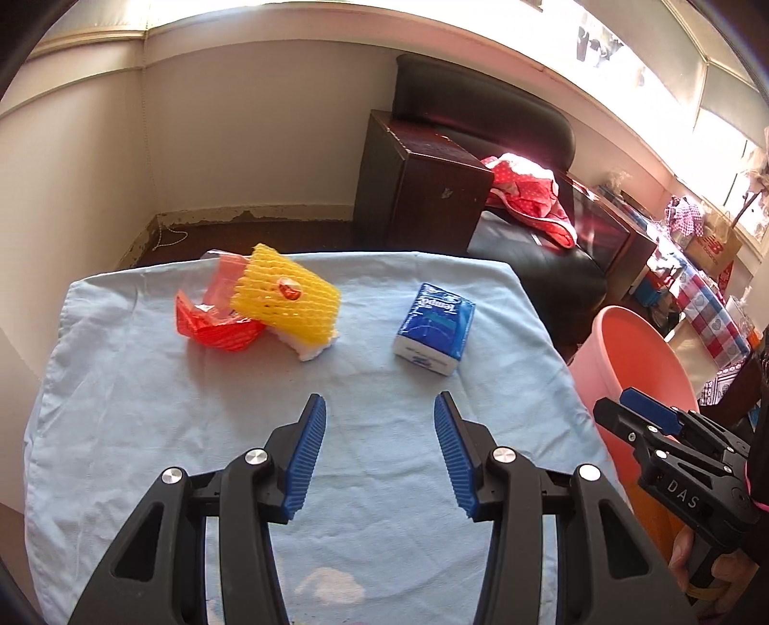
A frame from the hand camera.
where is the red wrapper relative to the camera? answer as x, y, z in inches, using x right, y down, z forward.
(-4.5, 0.0, 7.2)
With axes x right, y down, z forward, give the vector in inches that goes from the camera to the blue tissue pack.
(1.7, 0.1, 9.1)
